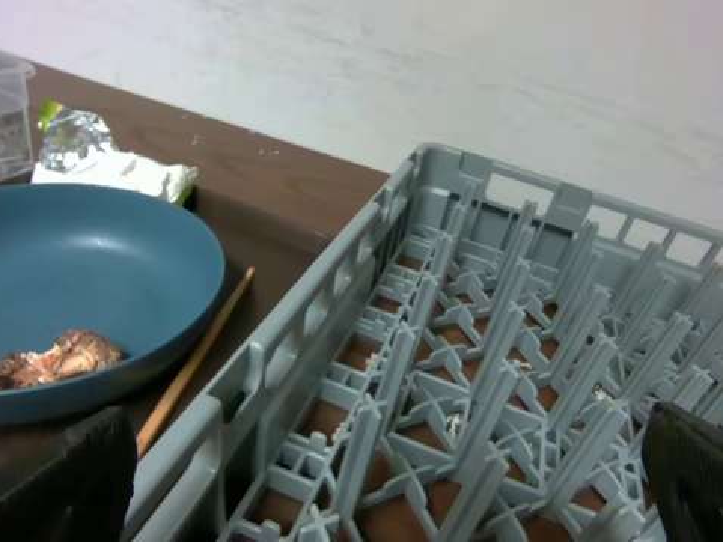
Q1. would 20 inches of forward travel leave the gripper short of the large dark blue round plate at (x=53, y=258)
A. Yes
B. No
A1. B

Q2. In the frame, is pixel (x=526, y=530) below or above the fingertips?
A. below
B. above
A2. A

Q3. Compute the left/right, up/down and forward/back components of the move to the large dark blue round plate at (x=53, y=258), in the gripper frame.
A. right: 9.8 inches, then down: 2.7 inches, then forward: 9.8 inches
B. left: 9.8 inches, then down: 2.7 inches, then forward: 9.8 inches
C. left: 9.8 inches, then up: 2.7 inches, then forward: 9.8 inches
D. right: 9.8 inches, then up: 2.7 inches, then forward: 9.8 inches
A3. B

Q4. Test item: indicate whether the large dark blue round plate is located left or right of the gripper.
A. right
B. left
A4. B

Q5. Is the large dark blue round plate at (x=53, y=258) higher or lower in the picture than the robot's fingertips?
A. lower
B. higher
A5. B

